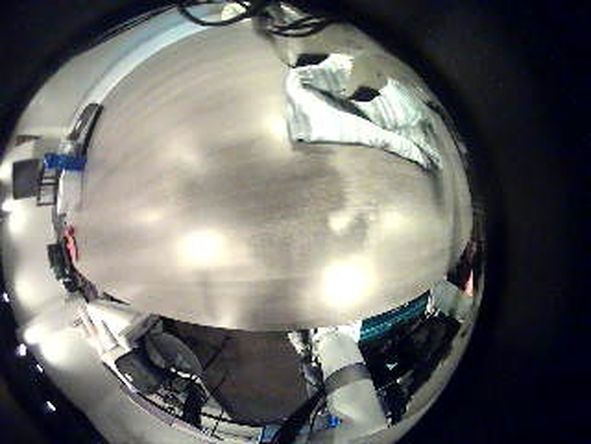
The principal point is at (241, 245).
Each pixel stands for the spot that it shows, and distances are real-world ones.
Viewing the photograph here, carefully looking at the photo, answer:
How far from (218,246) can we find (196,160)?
15.2cm

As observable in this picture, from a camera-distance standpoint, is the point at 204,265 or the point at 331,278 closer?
the point at 331,278

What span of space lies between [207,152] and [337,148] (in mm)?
200

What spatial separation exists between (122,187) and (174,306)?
0.315 m

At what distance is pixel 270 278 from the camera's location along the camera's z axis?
206 millimetres

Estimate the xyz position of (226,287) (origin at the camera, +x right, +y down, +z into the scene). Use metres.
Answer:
(-0.024, 0.070, 0.228)

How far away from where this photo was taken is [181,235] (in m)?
0.233

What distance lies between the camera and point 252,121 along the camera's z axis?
169mm

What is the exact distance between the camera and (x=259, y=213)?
19.3 cm

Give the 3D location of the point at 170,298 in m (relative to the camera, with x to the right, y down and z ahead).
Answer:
(-0.150, 0.114, 0.269)

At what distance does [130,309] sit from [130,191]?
1508 millimetres

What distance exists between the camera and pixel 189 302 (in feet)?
0.841

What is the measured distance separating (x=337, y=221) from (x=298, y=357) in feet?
4.703

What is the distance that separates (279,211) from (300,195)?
37 millimetres

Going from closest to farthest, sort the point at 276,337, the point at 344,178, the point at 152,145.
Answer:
the point at 344,178 → the point at 152,145 → the point at 276,337

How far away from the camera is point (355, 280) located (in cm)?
17.2

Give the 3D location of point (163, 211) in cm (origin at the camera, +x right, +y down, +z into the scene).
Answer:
(-14.5, -6.5, 23.6)

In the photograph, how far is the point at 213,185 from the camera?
0.666 ft

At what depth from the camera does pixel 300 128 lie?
0.139 m

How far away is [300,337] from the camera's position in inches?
37.33

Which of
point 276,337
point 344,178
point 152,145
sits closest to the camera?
point 344,178

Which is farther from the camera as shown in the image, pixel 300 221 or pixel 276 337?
pixel 276 337

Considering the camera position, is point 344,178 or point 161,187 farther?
point 161,187
